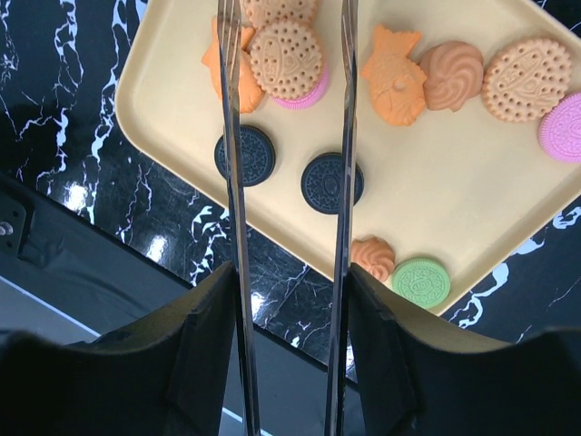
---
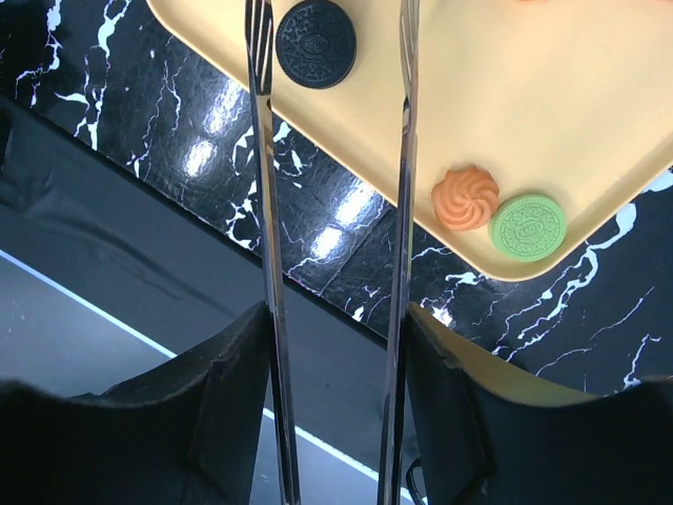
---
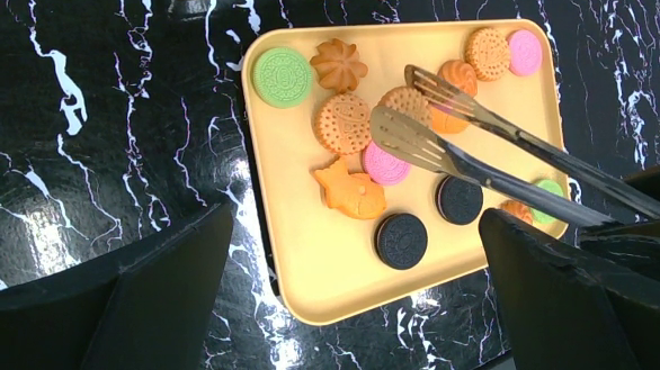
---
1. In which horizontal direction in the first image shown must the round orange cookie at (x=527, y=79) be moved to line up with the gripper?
left
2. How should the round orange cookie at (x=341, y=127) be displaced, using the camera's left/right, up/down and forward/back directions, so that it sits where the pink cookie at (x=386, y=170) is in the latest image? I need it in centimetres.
right 3.5 / down 3.3 / forward 2.1
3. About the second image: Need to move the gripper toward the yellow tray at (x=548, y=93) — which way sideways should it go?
right
